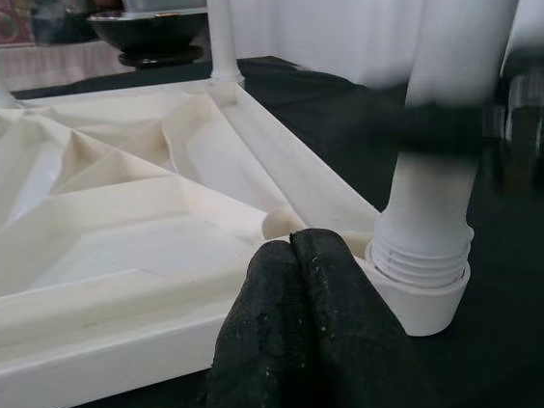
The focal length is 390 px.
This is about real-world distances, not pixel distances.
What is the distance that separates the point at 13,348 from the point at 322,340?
0.484ft

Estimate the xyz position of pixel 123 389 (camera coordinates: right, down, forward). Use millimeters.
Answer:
(-62, 79, 164)

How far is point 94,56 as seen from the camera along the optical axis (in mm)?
846

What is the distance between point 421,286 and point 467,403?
52 mm

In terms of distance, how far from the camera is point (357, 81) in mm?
665

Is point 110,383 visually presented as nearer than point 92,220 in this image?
Yes

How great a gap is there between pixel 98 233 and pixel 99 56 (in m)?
0.729

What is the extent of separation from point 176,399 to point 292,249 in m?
0.120

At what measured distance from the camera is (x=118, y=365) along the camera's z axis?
0.517 ft

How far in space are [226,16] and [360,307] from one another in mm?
514

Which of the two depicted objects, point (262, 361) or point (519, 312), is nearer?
point (262, 361)

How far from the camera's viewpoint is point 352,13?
63.5cm

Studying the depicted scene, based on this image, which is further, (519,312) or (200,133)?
(200,133)

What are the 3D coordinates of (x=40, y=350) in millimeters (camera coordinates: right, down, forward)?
(-90, 57, 152)

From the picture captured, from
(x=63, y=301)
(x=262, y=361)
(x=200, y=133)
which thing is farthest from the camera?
(x=200, y=133)

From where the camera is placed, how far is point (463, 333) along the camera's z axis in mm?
203

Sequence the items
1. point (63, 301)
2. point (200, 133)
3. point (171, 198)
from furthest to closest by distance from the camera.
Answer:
1. point (200, 133)
2. point (171, 198)
3. point (63, 301)

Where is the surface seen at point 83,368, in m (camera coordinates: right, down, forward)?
(-0.074, 0.065, 0.154)

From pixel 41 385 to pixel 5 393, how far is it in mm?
12

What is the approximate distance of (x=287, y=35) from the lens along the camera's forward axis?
827 mm

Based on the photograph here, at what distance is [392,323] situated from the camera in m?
0.063

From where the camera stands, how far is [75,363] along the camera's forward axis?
15.1 cm

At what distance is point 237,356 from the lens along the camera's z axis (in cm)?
6.0
